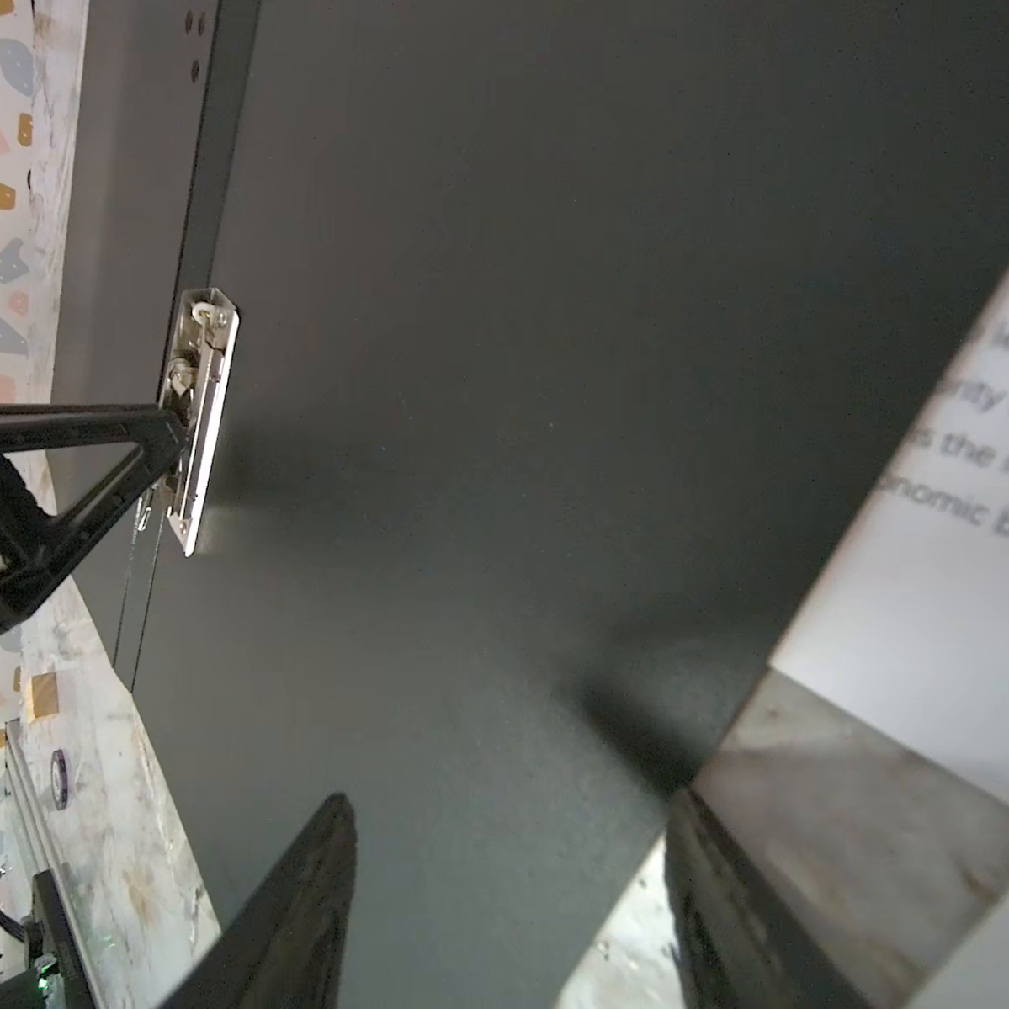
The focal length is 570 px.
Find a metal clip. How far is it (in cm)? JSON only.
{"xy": [199, 418], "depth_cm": 21.9}
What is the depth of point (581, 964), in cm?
10.8
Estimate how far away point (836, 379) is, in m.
0.078
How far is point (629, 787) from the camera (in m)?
0.100
